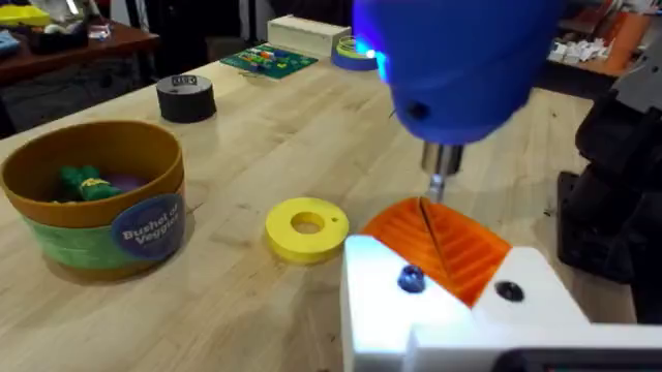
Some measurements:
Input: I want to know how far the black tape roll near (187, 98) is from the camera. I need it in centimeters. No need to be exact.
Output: 57
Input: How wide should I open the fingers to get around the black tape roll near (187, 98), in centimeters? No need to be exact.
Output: 8
